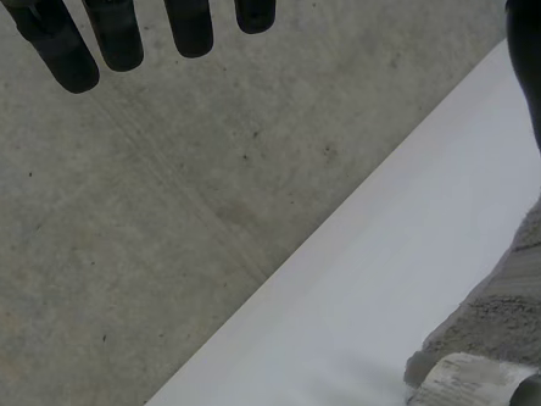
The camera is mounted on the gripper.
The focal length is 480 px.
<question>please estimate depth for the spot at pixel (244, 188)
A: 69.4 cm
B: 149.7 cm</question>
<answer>A</answer>
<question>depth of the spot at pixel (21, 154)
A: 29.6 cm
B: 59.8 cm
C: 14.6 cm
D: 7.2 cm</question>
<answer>B</answer>
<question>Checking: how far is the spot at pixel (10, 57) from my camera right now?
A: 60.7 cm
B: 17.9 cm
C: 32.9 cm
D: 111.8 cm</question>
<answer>A</answer>
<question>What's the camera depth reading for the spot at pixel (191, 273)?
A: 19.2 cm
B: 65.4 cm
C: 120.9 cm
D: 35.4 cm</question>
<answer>B</answer>
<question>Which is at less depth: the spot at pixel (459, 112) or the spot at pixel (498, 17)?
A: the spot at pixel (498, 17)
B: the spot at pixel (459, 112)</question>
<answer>B</answer>
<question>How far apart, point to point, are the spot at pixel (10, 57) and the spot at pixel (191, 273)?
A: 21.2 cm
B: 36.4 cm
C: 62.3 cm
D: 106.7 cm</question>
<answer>B</answer>
